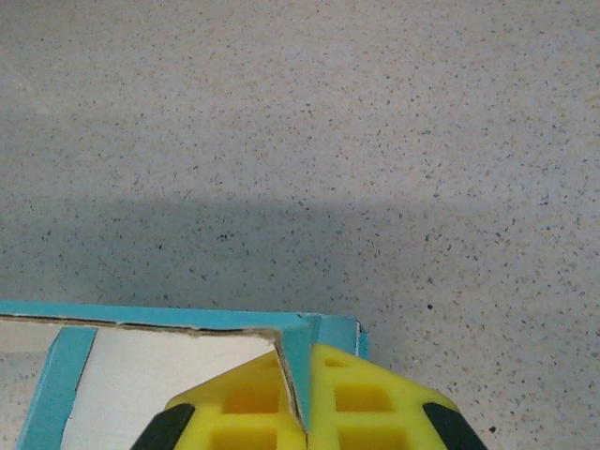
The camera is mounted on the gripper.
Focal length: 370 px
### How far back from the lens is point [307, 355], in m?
It's about 0.079 metres away.

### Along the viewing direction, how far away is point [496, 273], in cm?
About 24.2 centimetres from the camera.

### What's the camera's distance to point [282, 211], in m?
About 0.290 metres from the camera.

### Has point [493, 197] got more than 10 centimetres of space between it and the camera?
Yes.

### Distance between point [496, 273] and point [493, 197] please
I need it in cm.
About 6.0 centimetres apart.

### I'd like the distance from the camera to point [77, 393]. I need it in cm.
23.2 centimetres, roughly.

